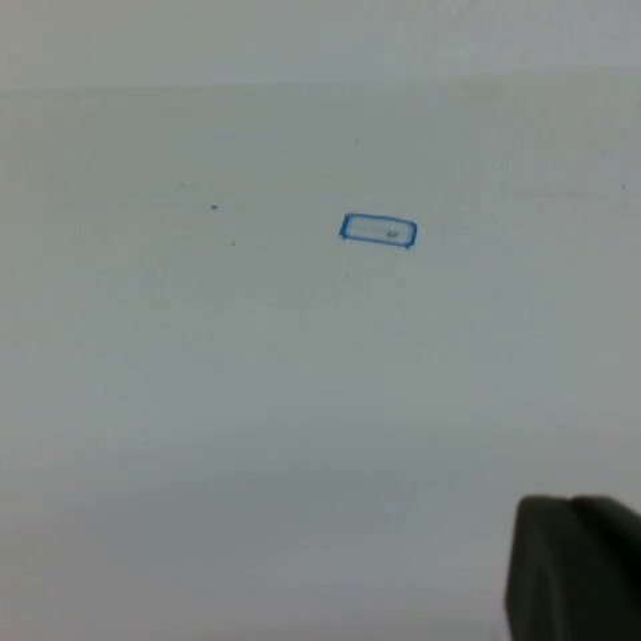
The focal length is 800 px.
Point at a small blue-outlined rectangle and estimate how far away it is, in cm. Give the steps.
Location: (379, 230)
Endpoints: (342, 224), (415, 235)
Span in the image = √((415 − 342)² + (235 − 224)²) = 74 px
Actual span ≈ 3.8 cm
Distance = focal length × actual span / span in the image = 800 × 3.8 / 74 = 41.1 cm
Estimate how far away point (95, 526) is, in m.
0.290
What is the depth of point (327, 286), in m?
0.390
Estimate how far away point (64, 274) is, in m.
0.390
